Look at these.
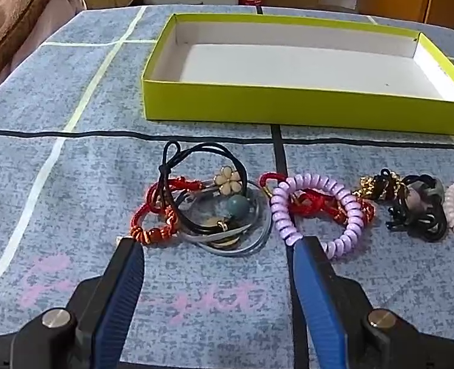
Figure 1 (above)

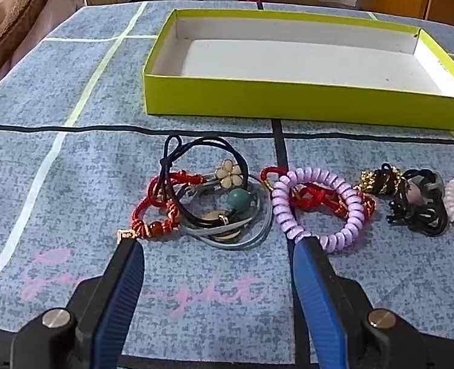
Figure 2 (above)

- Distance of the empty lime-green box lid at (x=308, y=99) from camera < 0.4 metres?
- yes
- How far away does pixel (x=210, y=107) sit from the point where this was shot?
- approximately 0.268 metres
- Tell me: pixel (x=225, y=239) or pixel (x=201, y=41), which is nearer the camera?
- pixel (x=225, y=239)
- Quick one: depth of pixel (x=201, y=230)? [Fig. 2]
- approximately 0.196 metres
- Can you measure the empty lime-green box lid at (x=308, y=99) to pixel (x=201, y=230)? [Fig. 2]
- approximately 0.127 metres
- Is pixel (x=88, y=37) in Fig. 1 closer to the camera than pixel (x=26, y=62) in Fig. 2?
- no
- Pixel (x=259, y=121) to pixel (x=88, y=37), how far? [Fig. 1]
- approximately 0.253 metres
